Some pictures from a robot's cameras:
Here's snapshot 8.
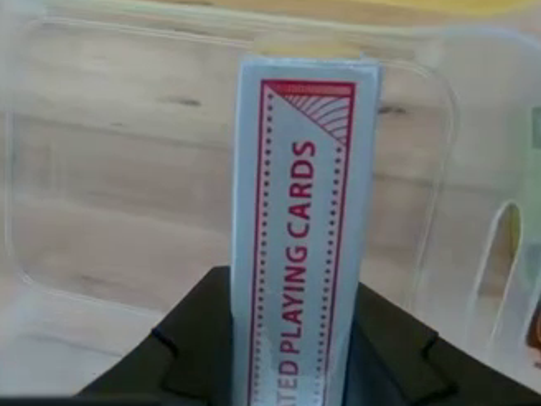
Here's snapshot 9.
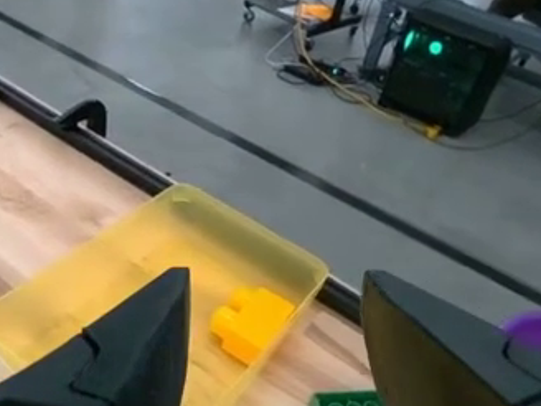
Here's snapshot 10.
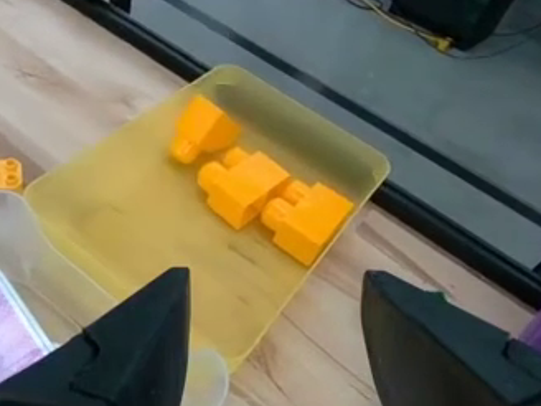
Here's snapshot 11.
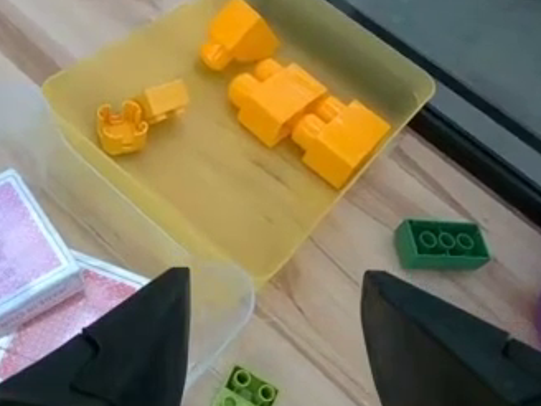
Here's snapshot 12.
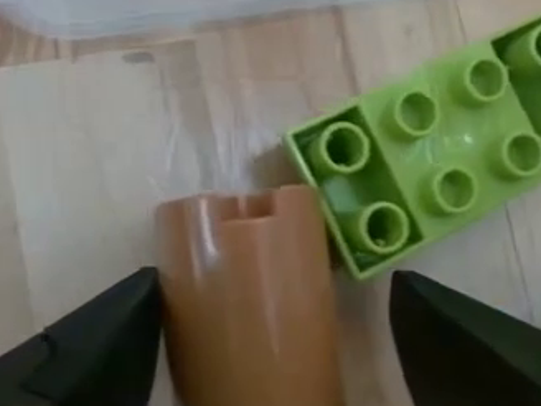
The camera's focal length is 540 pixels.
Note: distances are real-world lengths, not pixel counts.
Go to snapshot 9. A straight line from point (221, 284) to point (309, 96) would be 99 in long.
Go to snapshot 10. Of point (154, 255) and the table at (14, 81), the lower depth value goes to point (154, 255).
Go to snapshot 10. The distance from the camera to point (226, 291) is 17 in.
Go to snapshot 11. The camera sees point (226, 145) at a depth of 17 in.
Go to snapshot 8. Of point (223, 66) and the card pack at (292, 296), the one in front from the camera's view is the card pack at (292, 296).
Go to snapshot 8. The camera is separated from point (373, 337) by 3 in.
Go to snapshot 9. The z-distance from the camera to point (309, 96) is 117 in.
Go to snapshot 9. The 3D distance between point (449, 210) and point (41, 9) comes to 105 in.
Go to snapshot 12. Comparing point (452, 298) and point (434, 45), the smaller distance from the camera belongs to point (452, 298).
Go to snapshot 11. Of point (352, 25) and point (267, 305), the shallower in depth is point (267, 305).
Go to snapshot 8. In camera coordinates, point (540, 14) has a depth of 7 in.
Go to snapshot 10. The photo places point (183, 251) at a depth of 17 in.
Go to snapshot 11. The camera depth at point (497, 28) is 93 in.
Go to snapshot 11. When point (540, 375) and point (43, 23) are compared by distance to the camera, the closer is point (540, 375).
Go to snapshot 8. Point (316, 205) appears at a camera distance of 3 in.
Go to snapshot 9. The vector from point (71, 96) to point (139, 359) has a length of 104 in.
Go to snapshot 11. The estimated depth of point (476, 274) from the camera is 17 in.
